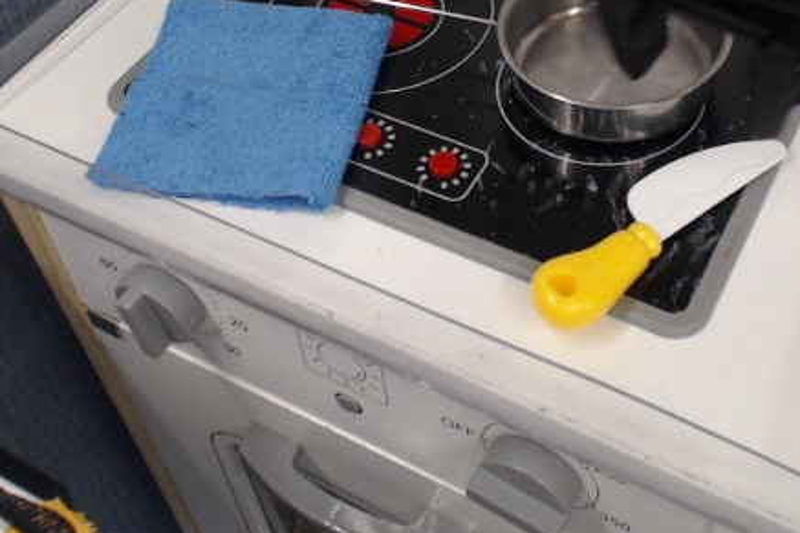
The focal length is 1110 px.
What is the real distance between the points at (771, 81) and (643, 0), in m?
0.060
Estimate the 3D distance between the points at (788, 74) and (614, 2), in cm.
6.9
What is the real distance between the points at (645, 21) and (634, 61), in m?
0.016
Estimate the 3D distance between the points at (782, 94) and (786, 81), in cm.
0.7
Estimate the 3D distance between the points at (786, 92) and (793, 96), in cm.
0.4
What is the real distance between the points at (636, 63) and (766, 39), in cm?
6.7
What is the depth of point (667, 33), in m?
0.432
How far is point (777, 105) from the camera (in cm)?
37.6
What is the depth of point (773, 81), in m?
0.369
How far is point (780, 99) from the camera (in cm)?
37.3
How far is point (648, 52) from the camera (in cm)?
42.5
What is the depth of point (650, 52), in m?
0.426
